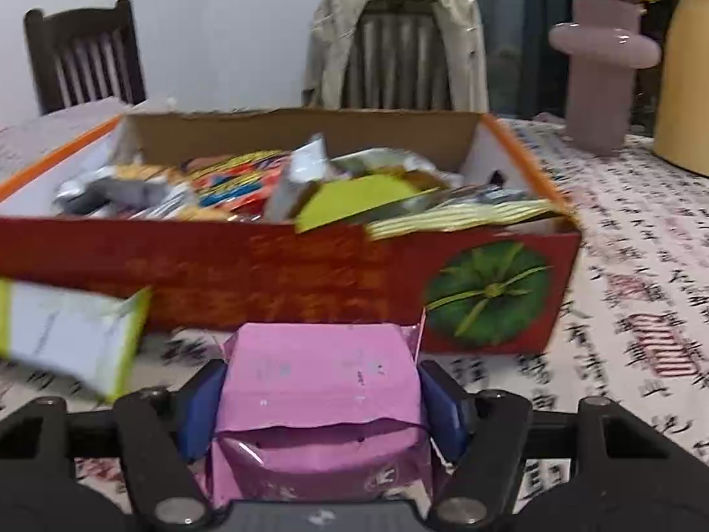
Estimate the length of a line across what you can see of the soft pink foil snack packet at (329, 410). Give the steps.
Real size: about 4.8 cm
Endpoints: (217, 415), (421, 406)
Size in pixels = sqrt((421 - 217)^2 + (415 - 406)^2) = 204 px
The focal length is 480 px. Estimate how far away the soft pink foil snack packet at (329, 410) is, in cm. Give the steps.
Distance from the camera = focal length * real size / size in pixels = 480 * 4.8 / 204 = 11.3 cm
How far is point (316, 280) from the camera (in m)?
0.213
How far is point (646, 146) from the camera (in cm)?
59.2
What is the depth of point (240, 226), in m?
0.201
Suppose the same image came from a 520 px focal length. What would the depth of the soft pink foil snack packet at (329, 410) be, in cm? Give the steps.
Distance from the camera = focal length * real size / size in pixels = 520 * 4.8 / 204 = 12.2 cm
